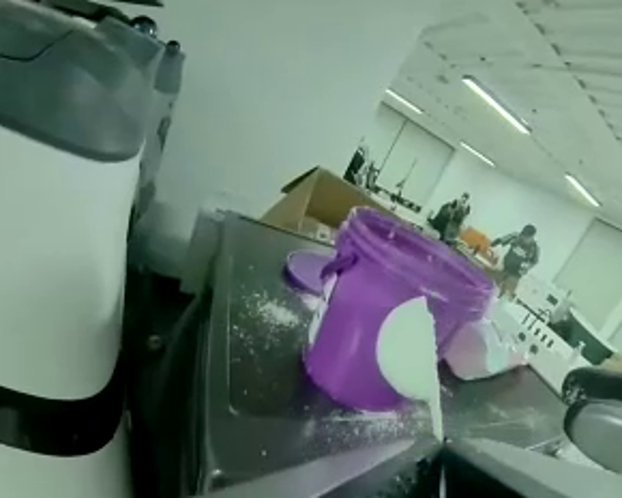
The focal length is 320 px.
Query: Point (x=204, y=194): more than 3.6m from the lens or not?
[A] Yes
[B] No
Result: [B]
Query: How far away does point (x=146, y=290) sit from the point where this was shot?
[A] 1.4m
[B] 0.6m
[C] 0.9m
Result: [A]
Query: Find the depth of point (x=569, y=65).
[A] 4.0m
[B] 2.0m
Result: [B]
